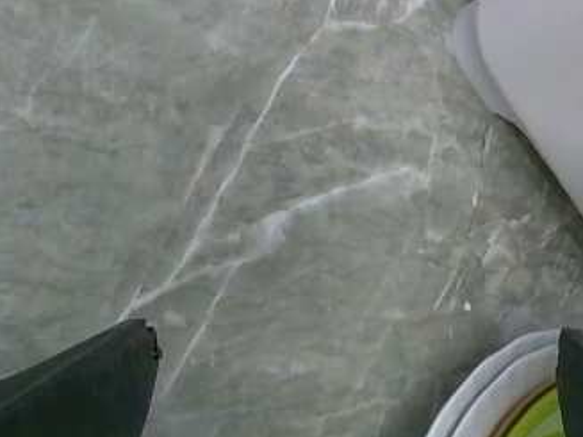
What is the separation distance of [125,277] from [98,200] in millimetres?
29

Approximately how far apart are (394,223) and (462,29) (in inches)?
4.17

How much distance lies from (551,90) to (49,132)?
21.2cm

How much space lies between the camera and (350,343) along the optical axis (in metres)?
0.32

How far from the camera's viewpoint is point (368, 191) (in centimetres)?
32.3

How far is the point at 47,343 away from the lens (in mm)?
249

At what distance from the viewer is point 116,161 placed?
264mm

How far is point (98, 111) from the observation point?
26.2 centimetres

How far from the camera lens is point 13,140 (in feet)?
0.81

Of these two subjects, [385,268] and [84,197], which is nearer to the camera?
[84,197]

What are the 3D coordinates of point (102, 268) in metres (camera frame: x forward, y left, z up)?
(0.260, 0.067, -0.018)

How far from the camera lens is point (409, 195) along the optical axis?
0.34 m

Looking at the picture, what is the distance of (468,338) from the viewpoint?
354mm

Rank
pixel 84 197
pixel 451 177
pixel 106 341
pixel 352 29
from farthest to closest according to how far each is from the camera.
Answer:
pixel 451 177 → pixel 352 29 → pixel 84 197 → pixel 106 341

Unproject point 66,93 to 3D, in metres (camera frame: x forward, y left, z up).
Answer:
(0.256, 0.077, 0.043)

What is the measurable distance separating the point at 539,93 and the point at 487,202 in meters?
0.07

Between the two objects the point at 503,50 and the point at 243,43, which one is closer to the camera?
the point at 243,43

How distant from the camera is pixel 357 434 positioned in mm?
315

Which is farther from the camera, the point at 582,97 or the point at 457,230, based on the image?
the point at 457,230

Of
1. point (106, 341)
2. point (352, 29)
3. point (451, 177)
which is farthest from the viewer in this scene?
point (451, 177)

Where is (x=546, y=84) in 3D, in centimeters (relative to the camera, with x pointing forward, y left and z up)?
(31.2, -11.7, 6.2)

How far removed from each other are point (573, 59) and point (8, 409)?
0.867 feet

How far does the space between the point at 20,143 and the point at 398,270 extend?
171 mm
